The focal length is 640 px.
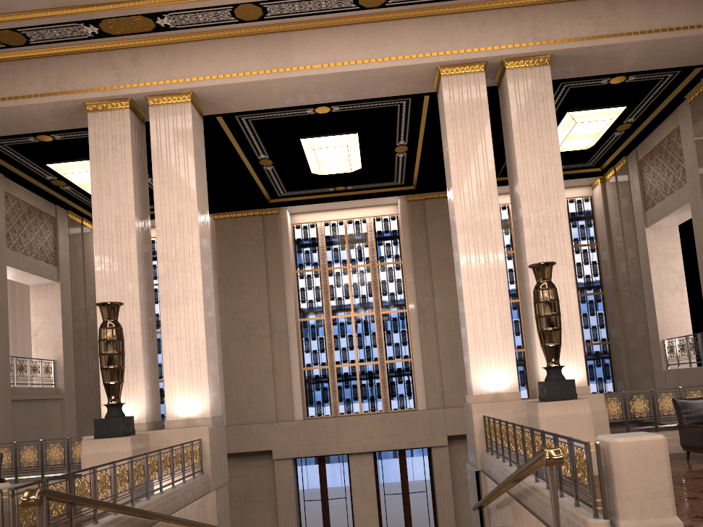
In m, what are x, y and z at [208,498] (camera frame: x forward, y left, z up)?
(8.97, 2.08, -3.41)

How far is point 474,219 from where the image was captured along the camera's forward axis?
1009 centimetres

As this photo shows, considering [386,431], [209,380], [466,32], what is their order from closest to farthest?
[209,380] → [466,32] → [386,431]

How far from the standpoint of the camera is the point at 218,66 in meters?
10.6

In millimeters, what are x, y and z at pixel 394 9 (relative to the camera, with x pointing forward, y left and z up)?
(10553, -681, 3975)

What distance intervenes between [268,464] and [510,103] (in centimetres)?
1082

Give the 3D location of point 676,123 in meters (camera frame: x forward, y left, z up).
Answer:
(13.14, -6.53, 2.79)

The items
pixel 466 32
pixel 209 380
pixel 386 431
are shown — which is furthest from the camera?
pixel 386 431

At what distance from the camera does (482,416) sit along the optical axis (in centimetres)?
921

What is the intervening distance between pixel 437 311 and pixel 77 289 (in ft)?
29.9

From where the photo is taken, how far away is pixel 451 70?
10583 mm

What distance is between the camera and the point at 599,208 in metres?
17.1

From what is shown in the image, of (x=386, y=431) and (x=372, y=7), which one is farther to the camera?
(x=386, y=431)

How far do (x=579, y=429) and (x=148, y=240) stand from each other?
7417mm

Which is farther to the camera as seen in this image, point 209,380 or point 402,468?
point 402,468

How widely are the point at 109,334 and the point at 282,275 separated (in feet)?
28.0

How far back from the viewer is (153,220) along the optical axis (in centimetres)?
1749

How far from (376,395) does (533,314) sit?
311 inches

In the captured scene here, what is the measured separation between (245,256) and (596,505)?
1367cm

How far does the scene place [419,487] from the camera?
15.8 meters

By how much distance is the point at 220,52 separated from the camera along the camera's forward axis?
10671 mm

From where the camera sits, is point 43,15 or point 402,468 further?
point 402,468

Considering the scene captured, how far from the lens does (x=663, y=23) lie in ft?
34.0
